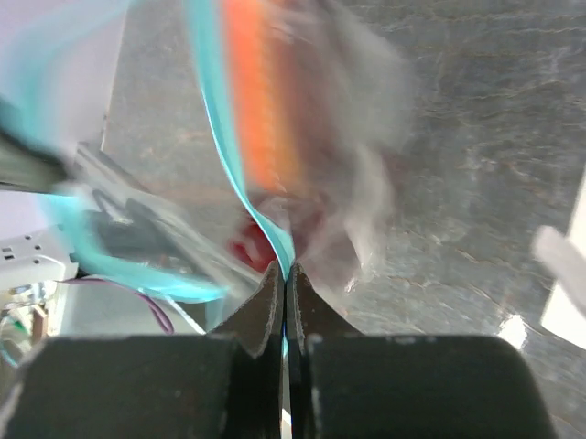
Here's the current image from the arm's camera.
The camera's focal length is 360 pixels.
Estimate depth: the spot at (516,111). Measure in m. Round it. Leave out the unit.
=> 0.30
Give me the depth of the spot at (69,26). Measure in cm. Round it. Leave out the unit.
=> 62
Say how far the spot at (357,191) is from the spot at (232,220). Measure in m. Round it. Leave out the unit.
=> 0.19
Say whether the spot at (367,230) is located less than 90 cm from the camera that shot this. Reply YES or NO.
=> YES
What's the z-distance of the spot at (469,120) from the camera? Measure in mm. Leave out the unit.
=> 324
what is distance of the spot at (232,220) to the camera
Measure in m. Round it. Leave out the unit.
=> 0.50
